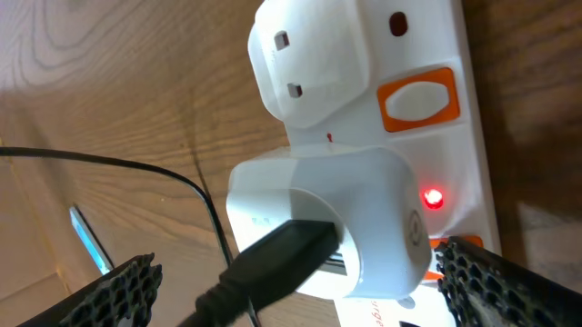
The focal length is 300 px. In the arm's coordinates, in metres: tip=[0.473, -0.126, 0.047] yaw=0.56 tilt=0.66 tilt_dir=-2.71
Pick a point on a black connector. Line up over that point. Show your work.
Black connector: at (274, 266)
Where the gripper would land: (367, 201)
Gap right in the picture: about 0.013 m, ignoring height (the point only appears left of the landing spot because of the viewpoint)
Gap up in the picture: about 0.023 m, ignoring height (the point only appears below the landing spot because of the viewpoint)
Picture right, in the arm's axes = (cos(yaw), sin(yaw)) = (cos(0.56), sin(0.56)) = (0.847, 0.531)
Picture up, in the arm's axes = (-sin(yaw), cos(yaw)) = (-0.531, 0.847)
Move = gap right * picture right + gap up * picture up = 0.013 * (0.847, 0.531) + 0.023 * (-0.531, 0.847) = (-0.001, 0.026) m
Target = tip + move = (0.473, -0.126) + (-0.001, 0.026) = (0.472, -0.100) m
Distance to move = sqrt((-0.001)^2 + 0.026^2) = 0.026 m
Lined up before moving (within 0.02 m)? 0.026 >= 0.02, so no
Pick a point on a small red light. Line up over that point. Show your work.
Small red light: at (433, 195)
Where the gripper would land: (367, 201)
Gap right in the picture: about 0.032 m
Gap up in the picture: about 0.023 m
Picture right, in the arm's axes = (cos(yaw), sin(yaw)) = (cos(0.56), sin(0.56)) = (0.847, 0.531)
Picture up, in the arm's axes = (-sin(yaw), cos(yaw)) = (-0.531, 0.847)
Move = gap right * picture right + gap up * picture up = 0.032 * (0.847, 0.531) + 0.023 * (-0.531, 0.847) = (0.015, 0.036) m
Target = tip + move = (0.473, -0.126) + (0.015, 0.036) = (0.488, -0.090) m
Distance to move = sqrt(0.015^2 + 0.036^2) = 0.039 m
Lined up before moving (within 0.02 m)? 0.039 >= 0.02, so no
